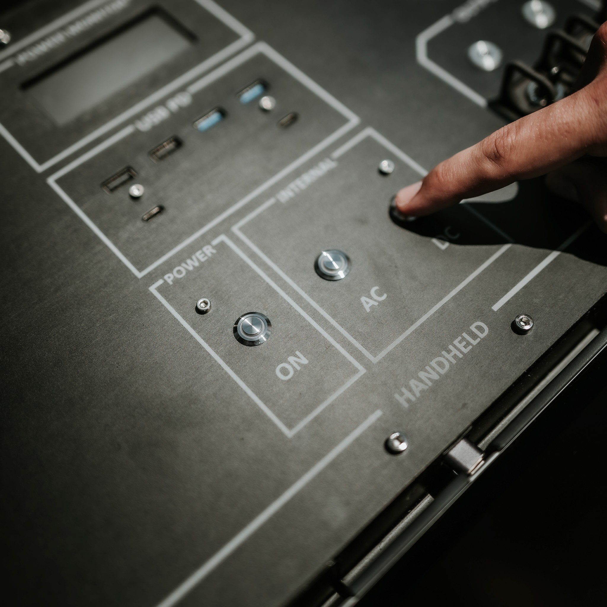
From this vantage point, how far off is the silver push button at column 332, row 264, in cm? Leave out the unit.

32.6

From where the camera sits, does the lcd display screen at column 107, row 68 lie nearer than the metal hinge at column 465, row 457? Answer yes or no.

no

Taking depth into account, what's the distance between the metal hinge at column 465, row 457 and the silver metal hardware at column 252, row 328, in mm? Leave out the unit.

88

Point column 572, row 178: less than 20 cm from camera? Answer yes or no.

no

